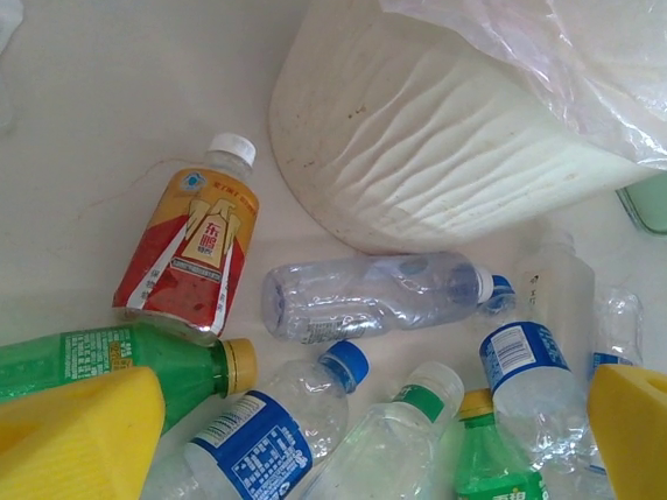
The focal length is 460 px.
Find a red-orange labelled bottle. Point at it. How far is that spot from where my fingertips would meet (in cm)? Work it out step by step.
Where the fingertips would meet: at (374, 390), depth ≈ 9.4 cm
Red-orange labelled bottle: at (191, 244), depth ≈ 24.9 cm
Ahead = object depth - fingertip depth = 24.9 - 9.4 = 15.5 cm
Right of the fingertips ≈ -9.7 cm
Down from the fingertips ≈ -2.1 cm
Total distance = √(ahead² + right² + down²) = √(15.5² + (-9.7)² + (-2.1)²) = 18.4 cm
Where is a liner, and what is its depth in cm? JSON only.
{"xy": [553, 34], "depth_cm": 14.8}
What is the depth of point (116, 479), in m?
0.08
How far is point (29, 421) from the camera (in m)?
0.07
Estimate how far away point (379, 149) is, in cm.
26.0
